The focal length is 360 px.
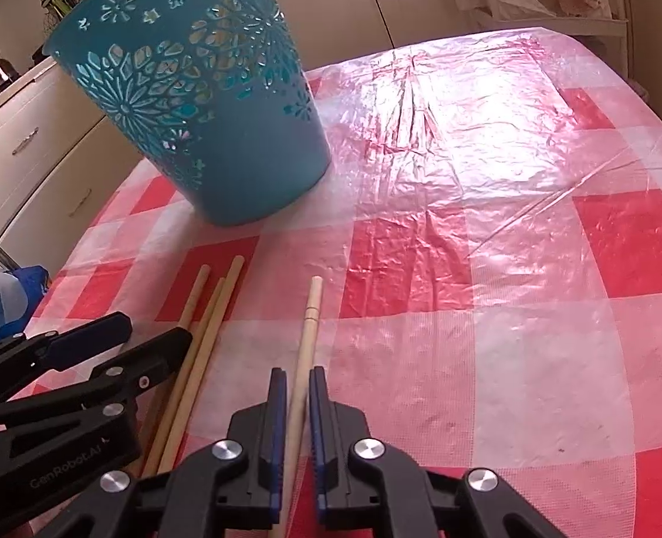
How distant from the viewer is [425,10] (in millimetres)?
779

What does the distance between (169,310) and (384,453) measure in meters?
0.155

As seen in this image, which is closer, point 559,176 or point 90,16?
point 90,16

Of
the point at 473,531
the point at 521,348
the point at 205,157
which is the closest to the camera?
the point at 473,531

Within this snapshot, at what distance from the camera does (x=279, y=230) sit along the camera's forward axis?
0.654 feet

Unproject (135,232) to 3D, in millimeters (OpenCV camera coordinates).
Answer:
(-161, -32, 268)

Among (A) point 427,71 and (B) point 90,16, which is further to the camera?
(A) point 427,71

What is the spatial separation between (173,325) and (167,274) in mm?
46

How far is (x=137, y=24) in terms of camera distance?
11.2 cm

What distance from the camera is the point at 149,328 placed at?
18.5 centimetres

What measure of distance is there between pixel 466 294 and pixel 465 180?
0.227 ft

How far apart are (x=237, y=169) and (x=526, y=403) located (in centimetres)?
17.2

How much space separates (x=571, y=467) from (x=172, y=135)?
214 millimetres

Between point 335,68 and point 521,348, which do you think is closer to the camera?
point 521,348

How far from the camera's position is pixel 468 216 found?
15.7 centimetres

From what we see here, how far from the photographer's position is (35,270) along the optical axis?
23.67 inches

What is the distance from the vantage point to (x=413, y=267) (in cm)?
15.0

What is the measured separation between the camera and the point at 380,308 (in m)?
0.143

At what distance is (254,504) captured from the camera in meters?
0.063

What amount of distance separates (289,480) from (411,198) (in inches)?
5.47

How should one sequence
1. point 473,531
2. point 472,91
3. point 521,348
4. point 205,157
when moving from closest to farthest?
point 473,531
point 521,348
point 205,157
point 472,91

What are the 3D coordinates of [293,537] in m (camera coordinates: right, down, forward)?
(-0.010, 0.087, 0.093)

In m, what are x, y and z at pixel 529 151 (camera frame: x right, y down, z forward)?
(0.109, -0.065, 0.169)
